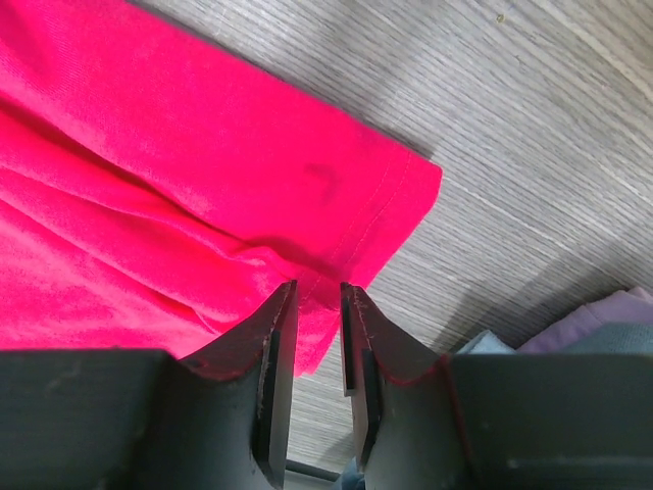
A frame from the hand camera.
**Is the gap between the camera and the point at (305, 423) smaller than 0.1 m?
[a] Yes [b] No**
[b] No

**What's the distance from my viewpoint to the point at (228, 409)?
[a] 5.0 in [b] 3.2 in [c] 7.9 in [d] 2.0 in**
[d] 2.0 in

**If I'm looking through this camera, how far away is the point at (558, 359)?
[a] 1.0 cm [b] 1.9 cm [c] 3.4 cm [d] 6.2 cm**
[c] 3.4 cm

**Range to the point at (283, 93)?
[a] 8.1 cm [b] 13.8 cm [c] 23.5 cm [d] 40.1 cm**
[b] 13.8 cm

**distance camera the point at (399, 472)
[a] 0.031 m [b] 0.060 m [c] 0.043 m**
[b] 0.060 m

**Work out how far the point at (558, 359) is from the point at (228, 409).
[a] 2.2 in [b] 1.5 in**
[b] 1.5 in

